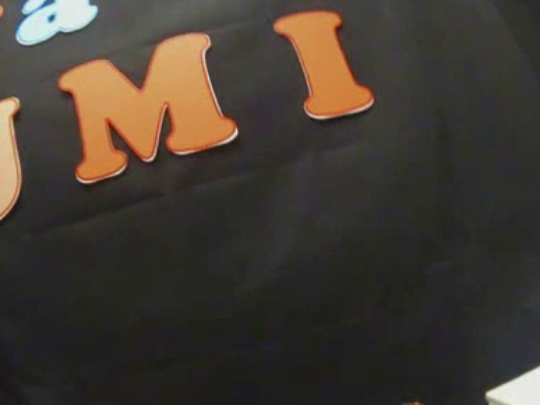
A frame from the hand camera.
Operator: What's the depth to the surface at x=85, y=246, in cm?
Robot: around 99.0 cm
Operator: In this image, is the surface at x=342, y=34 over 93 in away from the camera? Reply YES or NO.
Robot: NO
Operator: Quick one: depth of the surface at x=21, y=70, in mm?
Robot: around 1063 mm
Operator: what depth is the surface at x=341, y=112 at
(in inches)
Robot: around 41.1 in
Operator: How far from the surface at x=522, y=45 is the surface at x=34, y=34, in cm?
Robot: around 134.2 cm
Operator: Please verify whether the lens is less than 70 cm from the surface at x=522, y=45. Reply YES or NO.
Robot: NO
